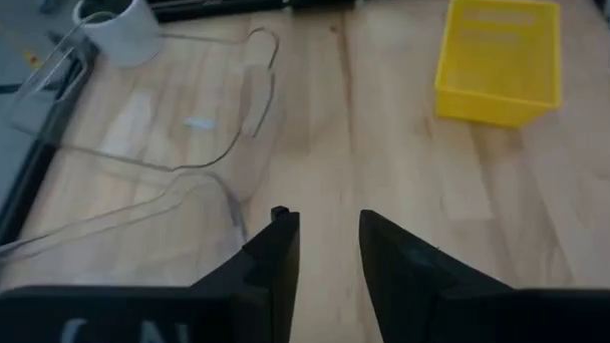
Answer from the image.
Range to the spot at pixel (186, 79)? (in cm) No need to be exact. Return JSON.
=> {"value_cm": 46}
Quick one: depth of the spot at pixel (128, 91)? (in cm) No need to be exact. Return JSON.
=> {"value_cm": 47}
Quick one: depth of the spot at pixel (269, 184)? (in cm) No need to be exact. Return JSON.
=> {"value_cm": 36}
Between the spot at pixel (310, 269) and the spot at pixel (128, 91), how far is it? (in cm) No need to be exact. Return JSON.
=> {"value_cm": 37}
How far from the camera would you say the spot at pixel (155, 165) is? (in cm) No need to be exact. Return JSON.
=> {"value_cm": 39}
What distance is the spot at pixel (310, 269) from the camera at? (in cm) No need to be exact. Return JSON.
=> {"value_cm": 31}
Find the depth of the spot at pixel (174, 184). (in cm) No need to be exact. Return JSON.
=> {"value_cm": 38}
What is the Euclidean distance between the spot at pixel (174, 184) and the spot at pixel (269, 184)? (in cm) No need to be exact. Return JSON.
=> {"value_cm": 11}
